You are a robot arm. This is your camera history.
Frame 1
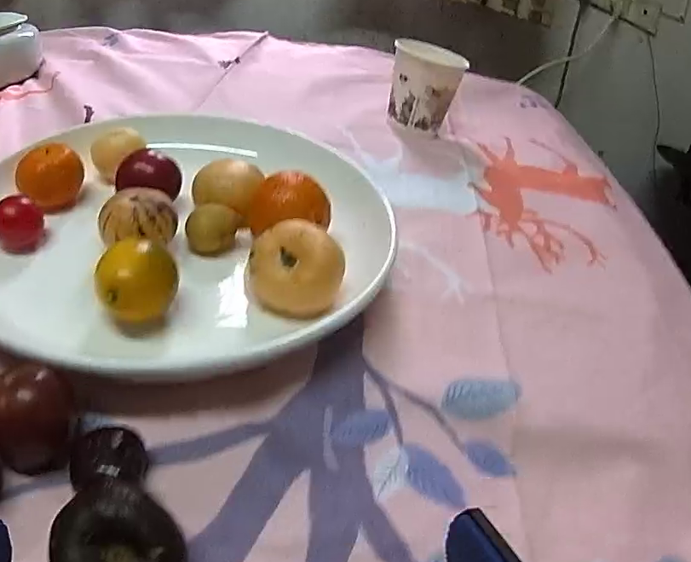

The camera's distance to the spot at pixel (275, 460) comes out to 19.4 cm.
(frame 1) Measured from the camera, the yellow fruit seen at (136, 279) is 20.9 cm away.
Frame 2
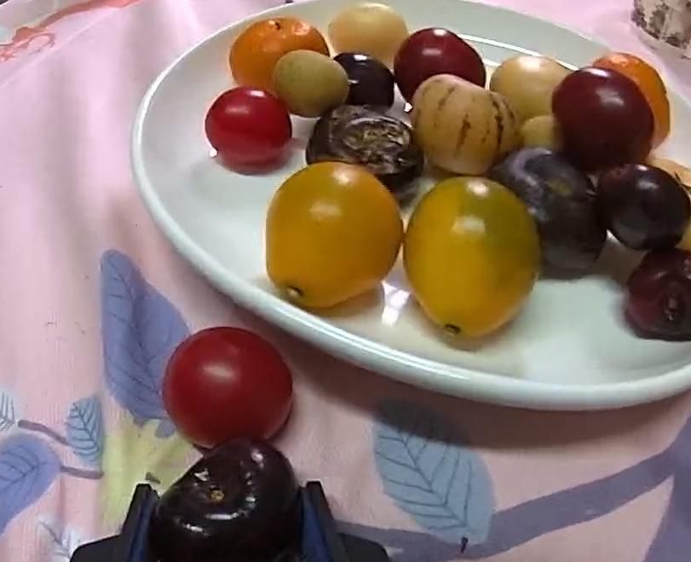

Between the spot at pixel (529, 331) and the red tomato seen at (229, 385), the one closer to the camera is the red tomato seen at (229, 385).
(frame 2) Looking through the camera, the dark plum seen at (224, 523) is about 9.4 cm away.
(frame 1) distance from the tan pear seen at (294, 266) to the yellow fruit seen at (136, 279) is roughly 7.2 cm
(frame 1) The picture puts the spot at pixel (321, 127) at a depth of 46.7 cm.
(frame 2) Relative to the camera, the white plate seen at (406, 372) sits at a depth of 11.0 cm.
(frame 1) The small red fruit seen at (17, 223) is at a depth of 24.4 cm.
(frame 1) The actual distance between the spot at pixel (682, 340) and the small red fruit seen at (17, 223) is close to 41.8 cm.
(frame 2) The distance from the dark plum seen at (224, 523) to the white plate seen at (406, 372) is 4.9 cm.
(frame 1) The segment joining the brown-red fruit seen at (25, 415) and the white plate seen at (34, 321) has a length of 8.0 cm.
